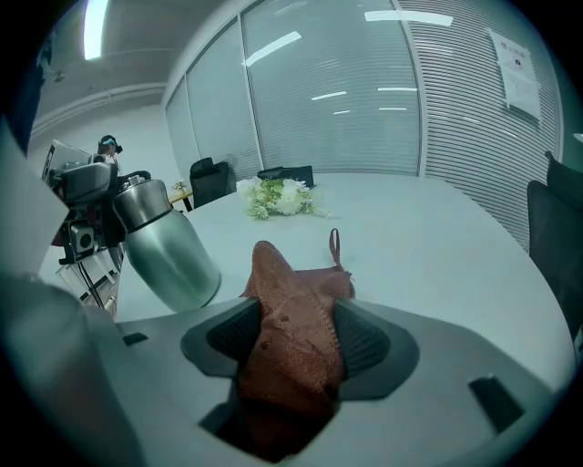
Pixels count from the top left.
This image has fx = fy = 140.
[request] Give me the direct distance from the surface at <195, 214> to the cloth @ <296, 314>.
a. 0.34 m
b. 0.54 m
[reply] b.
[request] the camera and the surface at <250, 240> more than 0.1 m apart?
a. Yes
b. No
[reply] a.
[request] I need to know which of the surface at <195, 214> and the cloth @ <296, 314> is farther from the camera.
a. the cloth @ <296, 314>
b. the surface at <195, 214>
[reply] b.
[request] Do you think the surface at <237, 310> or the surface at <379, 233> is closer to the camera?
a. the surface at <379, 233>
b. the surface at <237, 310>
[reply] b.
[request] Determine whether the surface at <403, 235> is located at a distance greater than 0.25 m from the camera.
a. No
b. Yes
[reply] a.
[request] distance camera the surface at <234, 335>
a. 0.06 m
b. 0.02 m
c. 0.04 m
[reply] a.
